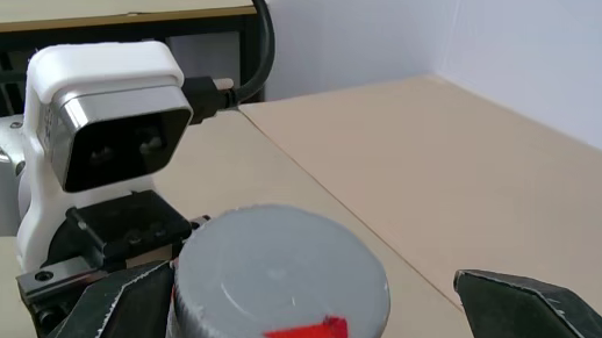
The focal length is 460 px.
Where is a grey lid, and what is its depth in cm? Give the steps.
Location: (279, 288)
Opposite edges: (176, 297), (388, 297)
Apparent span = 388 - 176 = 212 px
Physical span: about 4.3 cm
Distance from the camera = focal length * physical span / apparent span = 460 * 4.3 / 212 = 9.3 cm
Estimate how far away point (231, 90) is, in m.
0.184
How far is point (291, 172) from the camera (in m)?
0.514
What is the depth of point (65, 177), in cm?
13.9
